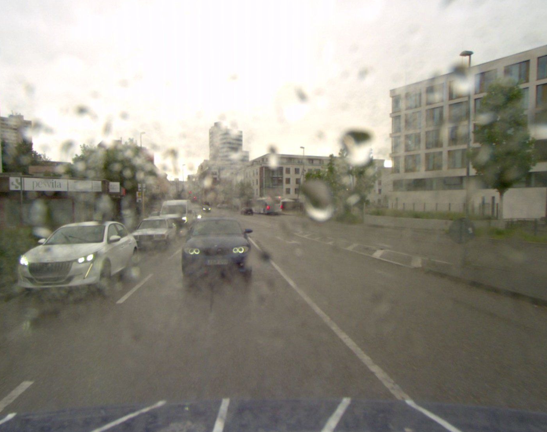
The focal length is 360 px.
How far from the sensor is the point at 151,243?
14.8 metres

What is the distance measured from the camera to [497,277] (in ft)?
27.6

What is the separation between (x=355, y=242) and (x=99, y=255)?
41.6ft

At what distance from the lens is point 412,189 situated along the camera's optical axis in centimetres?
6026

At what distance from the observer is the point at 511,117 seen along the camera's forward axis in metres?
19.2

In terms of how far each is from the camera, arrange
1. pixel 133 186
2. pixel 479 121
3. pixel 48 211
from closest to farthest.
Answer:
pixel 479 121
pixel 48 211
pixel 133 186

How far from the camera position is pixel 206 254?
8205 mm

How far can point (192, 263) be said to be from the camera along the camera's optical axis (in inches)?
320

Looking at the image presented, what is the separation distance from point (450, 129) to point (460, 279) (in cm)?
5290

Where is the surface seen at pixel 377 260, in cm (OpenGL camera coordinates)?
(311, -141, -1171)

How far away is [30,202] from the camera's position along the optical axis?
72.9ft

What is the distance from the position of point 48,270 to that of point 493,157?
20.3 meters

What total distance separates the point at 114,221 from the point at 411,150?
150 ft

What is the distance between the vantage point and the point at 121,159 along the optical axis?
48.0 m

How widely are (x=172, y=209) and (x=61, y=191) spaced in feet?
25.3

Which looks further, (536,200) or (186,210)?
(536,200)

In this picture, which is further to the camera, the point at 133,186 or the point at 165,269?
the point at 133,186

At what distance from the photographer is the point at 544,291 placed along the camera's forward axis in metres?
7.05

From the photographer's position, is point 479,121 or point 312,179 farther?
point 312,179

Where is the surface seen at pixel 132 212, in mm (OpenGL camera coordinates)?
(-20319, 434, -48459)

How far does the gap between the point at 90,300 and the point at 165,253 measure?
7763 millimetres

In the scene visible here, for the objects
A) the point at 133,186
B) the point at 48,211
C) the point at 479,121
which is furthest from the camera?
the point at 133,186

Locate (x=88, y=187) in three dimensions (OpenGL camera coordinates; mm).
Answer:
(-13707, 2086, -24571)
